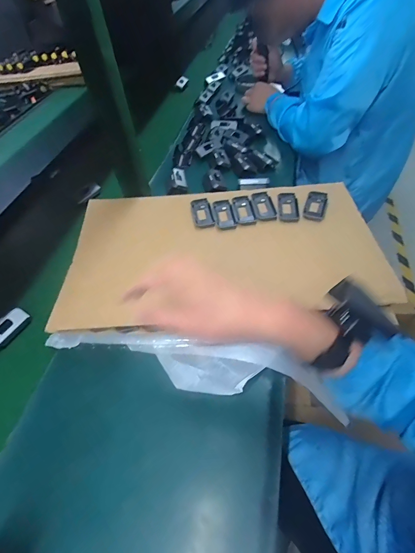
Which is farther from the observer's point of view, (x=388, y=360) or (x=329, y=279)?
(x=329, y=279)

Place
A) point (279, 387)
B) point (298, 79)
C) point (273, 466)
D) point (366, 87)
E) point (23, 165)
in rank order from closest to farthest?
point (273, 466), point (279, 387), point (366, 87), point (23, 165), point (298, 79)

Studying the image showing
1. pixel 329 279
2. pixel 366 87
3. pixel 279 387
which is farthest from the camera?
pixel 366 87

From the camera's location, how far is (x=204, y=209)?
600 mm

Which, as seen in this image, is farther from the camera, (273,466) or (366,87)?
(366,87)

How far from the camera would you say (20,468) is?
1.252 feet

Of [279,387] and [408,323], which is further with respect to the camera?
[408,323]

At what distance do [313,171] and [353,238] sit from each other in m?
0.468

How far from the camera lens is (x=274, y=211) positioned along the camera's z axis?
22.93 inches

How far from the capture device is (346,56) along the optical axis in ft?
2.101

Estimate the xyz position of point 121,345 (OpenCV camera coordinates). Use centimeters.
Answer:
(-13.5, 10.8, 49.1)

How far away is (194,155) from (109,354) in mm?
547

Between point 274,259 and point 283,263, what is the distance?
1.8cm

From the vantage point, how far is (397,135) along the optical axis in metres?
0.848

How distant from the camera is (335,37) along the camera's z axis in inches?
25.48

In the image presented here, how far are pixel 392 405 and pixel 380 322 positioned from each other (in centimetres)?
9.0

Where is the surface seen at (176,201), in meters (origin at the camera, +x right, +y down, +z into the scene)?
(-0.060, -0.145, 0.610)

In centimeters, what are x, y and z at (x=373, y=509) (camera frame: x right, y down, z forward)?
(23.3, 32.7, 44.0)

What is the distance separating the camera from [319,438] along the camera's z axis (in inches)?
22.09

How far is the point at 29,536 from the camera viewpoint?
1.128 ft

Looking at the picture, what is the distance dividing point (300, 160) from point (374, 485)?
30.73 inches

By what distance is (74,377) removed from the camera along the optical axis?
18.25 inches

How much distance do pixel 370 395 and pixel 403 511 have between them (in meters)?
0.225
